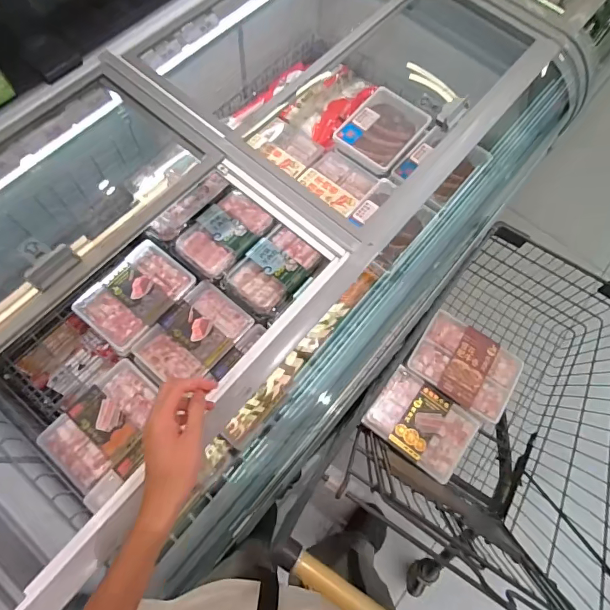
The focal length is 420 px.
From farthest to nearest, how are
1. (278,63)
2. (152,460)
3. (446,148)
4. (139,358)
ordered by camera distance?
1. (278,63)
2. (139,358)
3. (446,148)
4. (152,460)

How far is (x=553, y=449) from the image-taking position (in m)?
0.932

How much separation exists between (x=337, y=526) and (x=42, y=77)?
1.412 m

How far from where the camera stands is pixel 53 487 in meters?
0.786

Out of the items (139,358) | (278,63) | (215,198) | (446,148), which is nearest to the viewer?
(446,148)

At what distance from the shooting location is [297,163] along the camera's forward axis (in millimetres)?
1128

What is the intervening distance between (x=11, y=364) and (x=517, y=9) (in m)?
1.497

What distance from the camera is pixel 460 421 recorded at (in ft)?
3.144

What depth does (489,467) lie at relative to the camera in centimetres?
102.4

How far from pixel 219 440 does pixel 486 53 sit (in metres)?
1.110

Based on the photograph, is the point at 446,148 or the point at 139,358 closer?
the point at 446,148

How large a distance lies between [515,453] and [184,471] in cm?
90.4

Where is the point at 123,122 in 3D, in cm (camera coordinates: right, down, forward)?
(-39.8, -39.9, 92.2)

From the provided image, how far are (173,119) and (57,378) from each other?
73.9cm

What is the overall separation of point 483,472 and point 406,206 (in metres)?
0.683

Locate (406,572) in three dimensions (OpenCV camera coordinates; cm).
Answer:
(30.5, 80.7, 127.1)

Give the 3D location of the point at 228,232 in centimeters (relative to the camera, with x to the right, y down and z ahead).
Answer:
(-18.6, -17.7, 103.0)

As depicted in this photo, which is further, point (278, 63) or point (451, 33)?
point (278, 63)

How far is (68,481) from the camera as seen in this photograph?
32.47 inches

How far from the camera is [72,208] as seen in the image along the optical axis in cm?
96.0

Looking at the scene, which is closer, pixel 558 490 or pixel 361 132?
pixel 558 490

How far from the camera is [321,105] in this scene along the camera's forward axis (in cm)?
119.1

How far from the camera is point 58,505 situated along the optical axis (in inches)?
29.89
